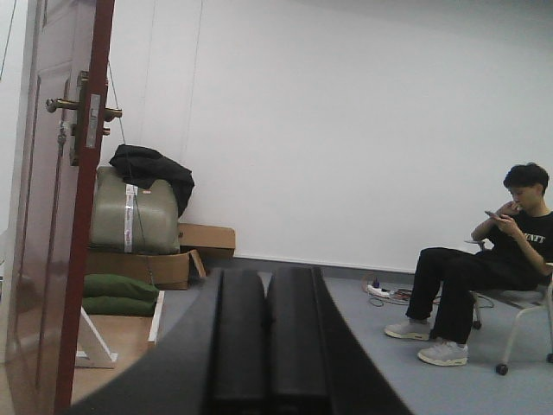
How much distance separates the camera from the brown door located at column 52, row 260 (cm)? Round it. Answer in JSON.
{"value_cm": 117}
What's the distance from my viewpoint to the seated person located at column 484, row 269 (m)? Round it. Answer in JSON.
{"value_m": 2.45}
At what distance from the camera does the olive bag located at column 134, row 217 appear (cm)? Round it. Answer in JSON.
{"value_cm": 290}
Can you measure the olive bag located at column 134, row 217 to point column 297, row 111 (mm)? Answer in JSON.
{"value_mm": 1589}
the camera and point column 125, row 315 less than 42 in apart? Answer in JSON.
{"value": false}
